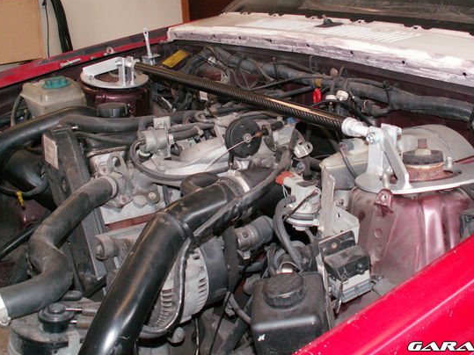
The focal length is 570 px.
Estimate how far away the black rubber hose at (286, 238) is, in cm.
87.0
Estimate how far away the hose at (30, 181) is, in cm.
128.0
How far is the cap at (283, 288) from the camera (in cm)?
78.0
